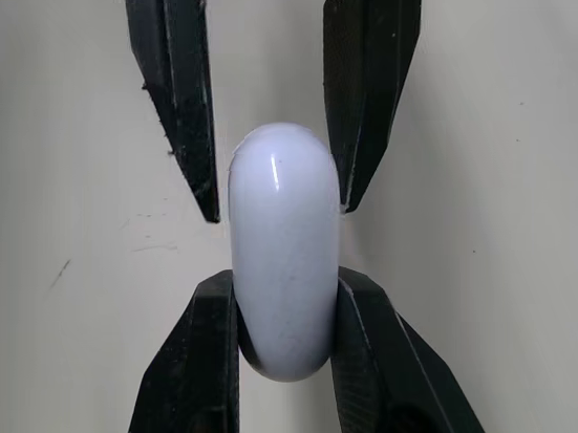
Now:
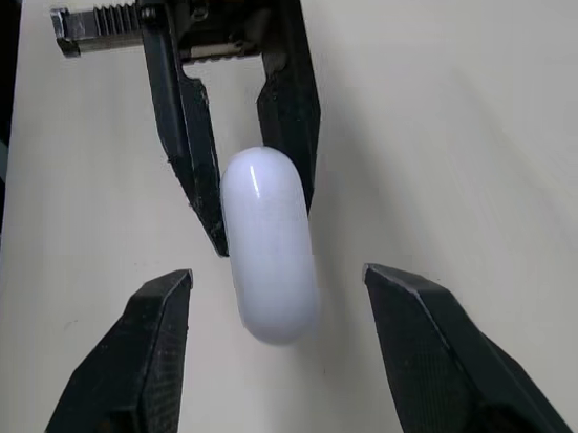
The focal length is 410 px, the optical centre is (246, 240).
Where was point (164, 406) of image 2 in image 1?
on the gripper
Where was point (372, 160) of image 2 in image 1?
[427, 98]
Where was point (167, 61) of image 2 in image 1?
moved
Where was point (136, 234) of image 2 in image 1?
[143, 169]
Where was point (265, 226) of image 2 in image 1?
moved
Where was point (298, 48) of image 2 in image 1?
moved
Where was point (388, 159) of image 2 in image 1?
[446, 99]
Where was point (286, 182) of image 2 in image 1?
moved
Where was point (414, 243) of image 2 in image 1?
[467, 203]
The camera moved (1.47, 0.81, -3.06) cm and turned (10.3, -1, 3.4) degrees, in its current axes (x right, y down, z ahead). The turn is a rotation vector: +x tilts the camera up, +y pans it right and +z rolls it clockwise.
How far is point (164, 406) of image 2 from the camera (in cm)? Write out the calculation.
Same point in image 1: it moves with the camera, so can't triangulate
Estimated depth ≈ 7.0 cm
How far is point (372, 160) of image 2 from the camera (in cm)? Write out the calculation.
Same point in image 1: (427, 98)
Lens distortion: small
With the camera's turn undone = (427, 98) rotated by (-10.3, 1, -3.4) degrees = (421, 166)
Disparity in x = 421 - 372 = 49 px
Pixels from centre = 421 - 246 = 175 px
Depth = (focal length × move right - pixels from centre × move ahead) / disparity = (410 × 1.47 - 175 × (-3.06)) / 49 = (602.7 - (-535.5)) / 49 = 1138.2 / 49 = 23.2 cm
